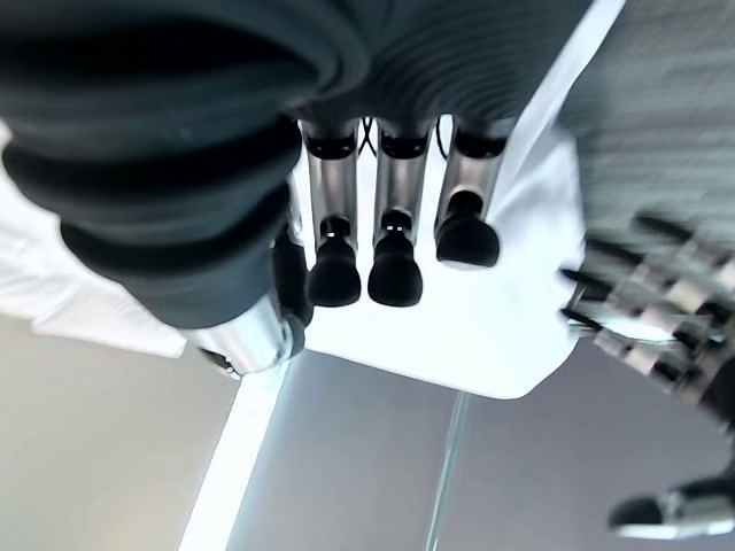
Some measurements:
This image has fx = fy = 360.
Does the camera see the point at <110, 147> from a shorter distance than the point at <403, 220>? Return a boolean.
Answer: True
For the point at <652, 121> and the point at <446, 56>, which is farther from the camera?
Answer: point at <652, 121>
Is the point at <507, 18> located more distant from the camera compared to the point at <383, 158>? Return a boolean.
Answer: False
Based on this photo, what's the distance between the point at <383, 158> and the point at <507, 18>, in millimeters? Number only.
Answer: 53
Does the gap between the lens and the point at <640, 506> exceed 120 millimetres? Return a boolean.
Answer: True
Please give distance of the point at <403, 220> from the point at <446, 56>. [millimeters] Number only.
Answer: 60
